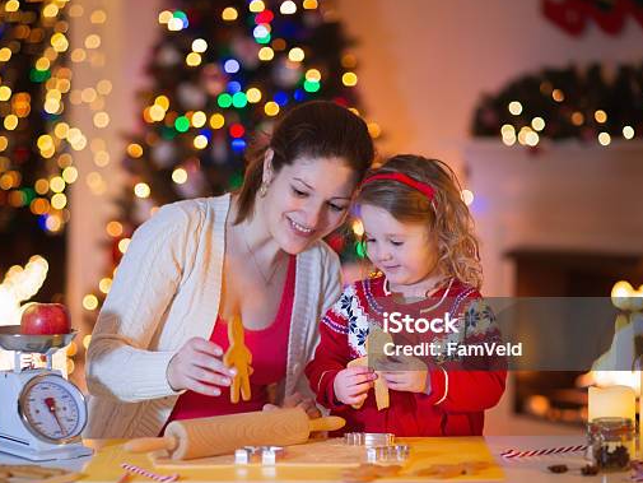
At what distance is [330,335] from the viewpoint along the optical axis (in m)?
2.64

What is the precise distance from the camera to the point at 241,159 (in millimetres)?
4492

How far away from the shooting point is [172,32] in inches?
181

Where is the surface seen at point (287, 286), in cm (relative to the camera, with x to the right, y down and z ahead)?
(-8, 11, 277)

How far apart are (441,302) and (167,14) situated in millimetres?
2442

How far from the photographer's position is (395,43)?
568cm

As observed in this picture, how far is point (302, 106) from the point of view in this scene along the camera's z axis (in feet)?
8.68

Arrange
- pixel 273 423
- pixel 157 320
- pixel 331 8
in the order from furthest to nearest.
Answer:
1. pixel 331 8
2. pixel 157 320
3. pixel 273 423

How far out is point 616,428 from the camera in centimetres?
210

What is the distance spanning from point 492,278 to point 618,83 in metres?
1.09

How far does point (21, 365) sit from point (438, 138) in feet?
12.0

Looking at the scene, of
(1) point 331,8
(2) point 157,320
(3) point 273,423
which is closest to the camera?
(3) point 273,423

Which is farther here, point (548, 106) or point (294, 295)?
point (548, 106)

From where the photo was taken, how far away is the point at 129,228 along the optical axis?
4829 mm

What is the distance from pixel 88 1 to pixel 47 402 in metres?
3.57

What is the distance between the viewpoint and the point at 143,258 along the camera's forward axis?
2574 mm

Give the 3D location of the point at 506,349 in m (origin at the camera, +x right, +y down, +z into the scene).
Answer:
(0.41, 0.24, 2.57)

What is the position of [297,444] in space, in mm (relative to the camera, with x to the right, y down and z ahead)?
(-47, 392, 2234)

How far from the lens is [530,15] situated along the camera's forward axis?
18.3ft

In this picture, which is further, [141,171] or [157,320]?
[141,171]

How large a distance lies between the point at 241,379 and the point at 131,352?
0.30 metres

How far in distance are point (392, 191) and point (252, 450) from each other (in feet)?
2.28

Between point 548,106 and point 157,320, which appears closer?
point 157,320
